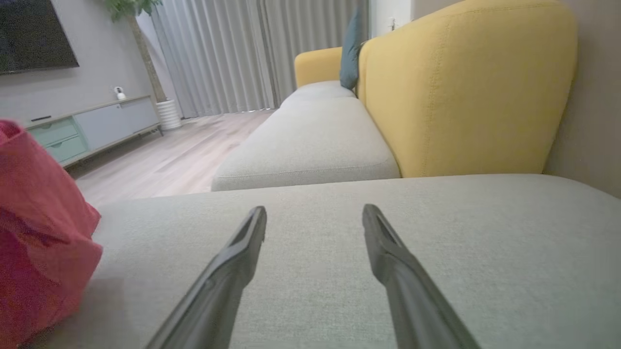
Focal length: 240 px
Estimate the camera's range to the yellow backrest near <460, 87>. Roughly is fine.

Estimated at 19 inches.

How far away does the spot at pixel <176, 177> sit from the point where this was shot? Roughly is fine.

The spot at pixel <176, 177> sits about 66 inches away.

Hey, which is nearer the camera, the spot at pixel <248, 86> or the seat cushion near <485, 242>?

Looks like the seat cushion near <485, 242>.

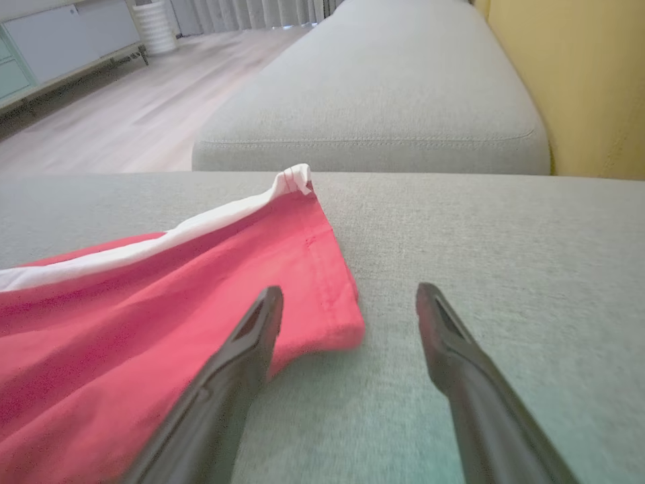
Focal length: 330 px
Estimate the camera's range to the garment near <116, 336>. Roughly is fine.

Estimated at 6 inches.

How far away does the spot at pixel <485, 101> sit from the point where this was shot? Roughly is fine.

The spot at pixel <485, 101> sits about 19 inches away.

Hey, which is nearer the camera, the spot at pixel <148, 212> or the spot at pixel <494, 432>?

Looks like the spot at pixel <494, 432>.

